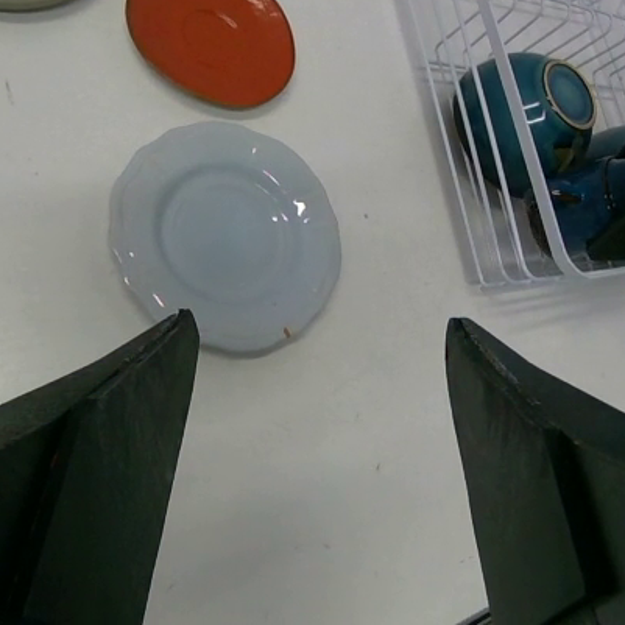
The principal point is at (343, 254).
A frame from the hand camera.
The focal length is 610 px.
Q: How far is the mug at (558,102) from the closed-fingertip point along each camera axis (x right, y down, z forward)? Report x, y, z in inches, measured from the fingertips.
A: (6.7, -5.3, 12.3)
